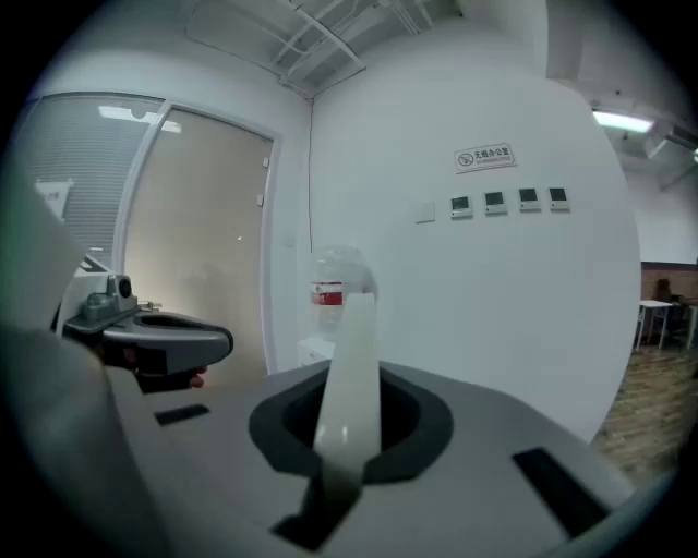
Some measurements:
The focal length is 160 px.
Could you check which is nearer to the camera, the surface at [387, 385] or the surface at [328, 180]?

the surface at [387, 385]

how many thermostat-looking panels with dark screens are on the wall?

There are four of them in a row.

Guess how far the surface at [436, 204] is from the lens. Give it in cm. Roughly is fine. Spell it out.

sixty-four centimetres

Find the distance between the spot @ [350, 371] and the camera. Give it in cm. Roughly is fine. Spell it out.

seven centimetres

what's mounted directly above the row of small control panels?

a no-smoking sign

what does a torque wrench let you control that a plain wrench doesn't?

how tight the fastener gets

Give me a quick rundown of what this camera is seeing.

A fisheye view of an office with white walls, a frosted door with blinds beside it on the left, and a water jug in the corner. Grey and black gripper hardware fills the foreground, and a similar device shows at the left. On the right the room opens to an area with wood-look flooring and a white table.

